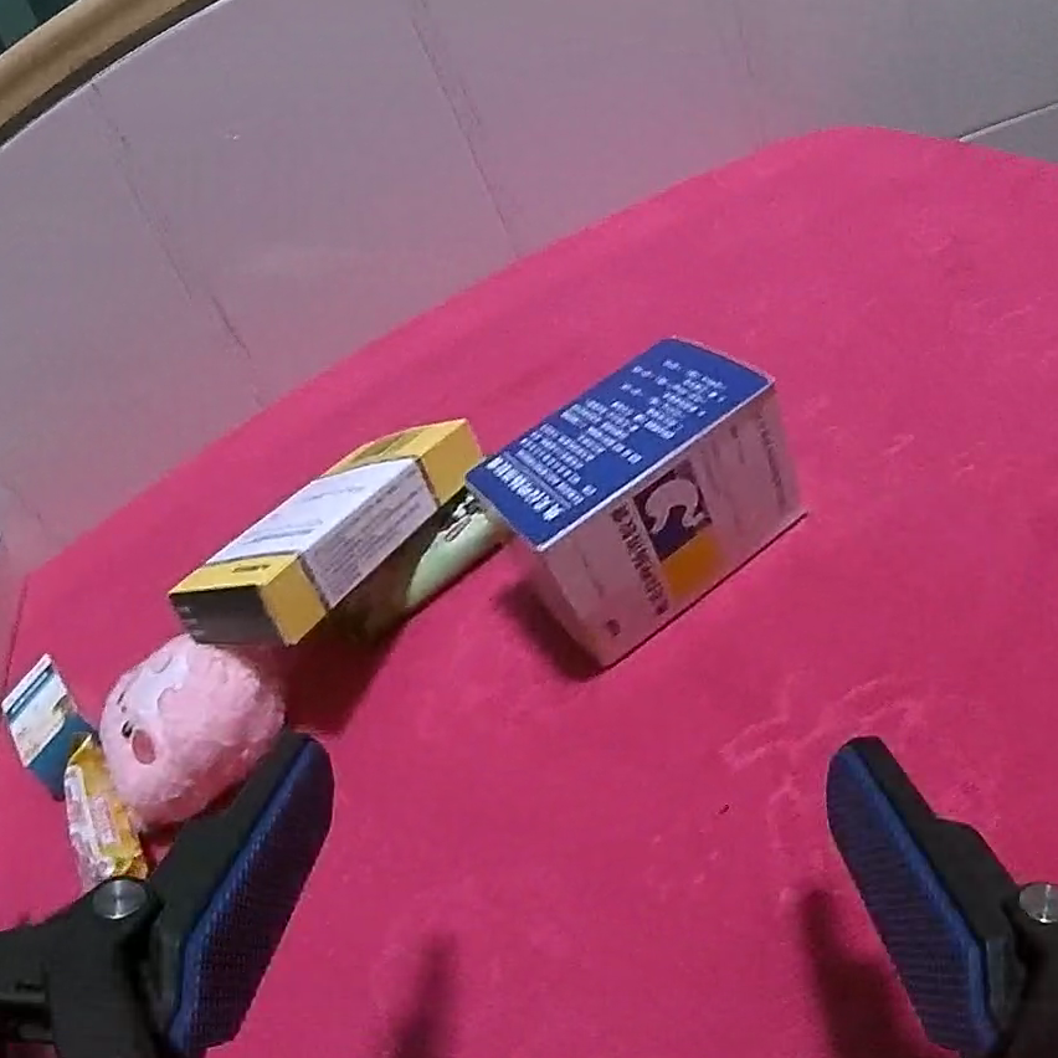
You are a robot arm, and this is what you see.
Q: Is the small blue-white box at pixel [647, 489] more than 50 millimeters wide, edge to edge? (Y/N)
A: Y
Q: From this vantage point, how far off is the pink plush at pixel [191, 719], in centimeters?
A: About 20.9 centimeters
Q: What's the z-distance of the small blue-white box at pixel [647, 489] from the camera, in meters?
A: About 0.190 meters
